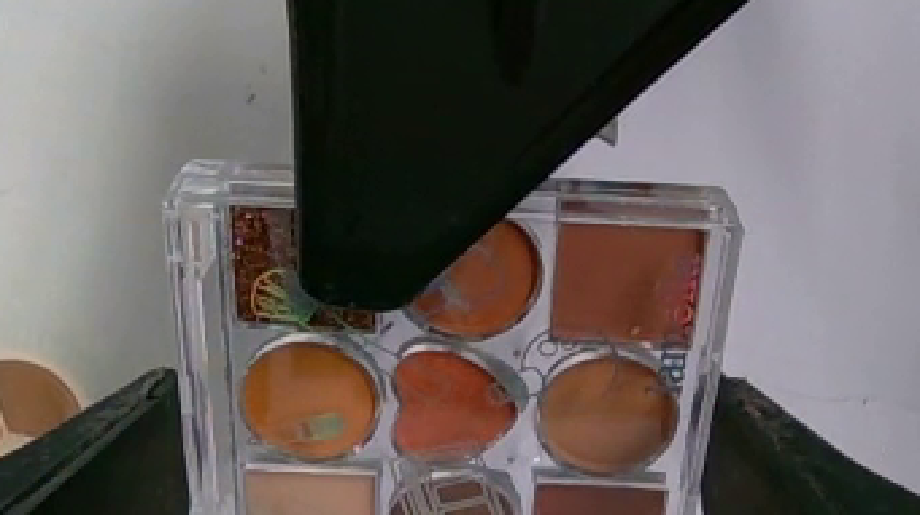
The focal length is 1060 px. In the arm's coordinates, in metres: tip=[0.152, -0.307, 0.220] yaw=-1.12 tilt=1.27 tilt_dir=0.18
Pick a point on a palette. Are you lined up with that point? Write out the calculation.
Palette: at (478, 448)
Spot straight below the gripper: (446, 396)
Error right in the picture ≈ 0.005 m
Error up in the picture ≈ -0.007 m
Picture right, in the arm's axes = (cos(yaw), sin(yaw)) = (cos(-1.12), sin(-1.12)) = (0.436, -0.900)
Picture up, in the arm's axes = (-sin(yaw), cos(yaw)) = (0.900, 0.436)
Move = error right * picture right + error up * picture up = 0.005 * (0.436, -0.900) + (-0.007) * (0.900, 0.436) = (-0.004, -0.008) m
Target = tip + move = (0.152, -0.307) + (-0.004, -0.008) = (0.148, -0.315) m
Length of the move = sqrt((-0.004)^2 + (-0.008)^2) = 0.009 m
Lined up (within 0.02 m)? 0.009 < 0.02, so yes
